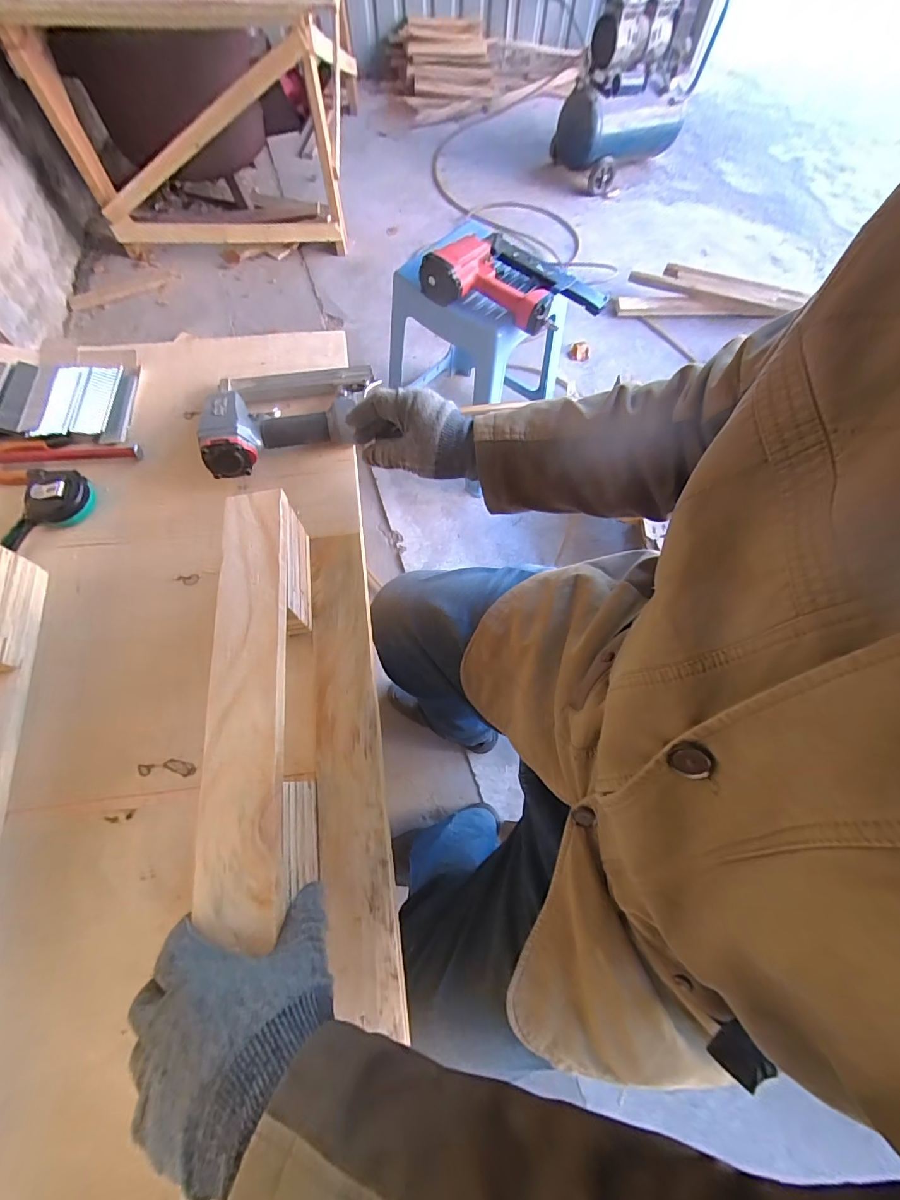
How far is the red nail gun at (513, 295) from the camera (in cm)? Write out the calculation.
Endpoints: (423, 255), (601, 312)
True size ≈ 37.6 cm
Size in the image = √((601 − 423)² + (312 − 255)²) = 187 px
Focal length ≈ 440 px
Distance from the camera = focal length × true size ÷ size in the image = 440 × 37.6 ÷ 187 = 88.5 cm
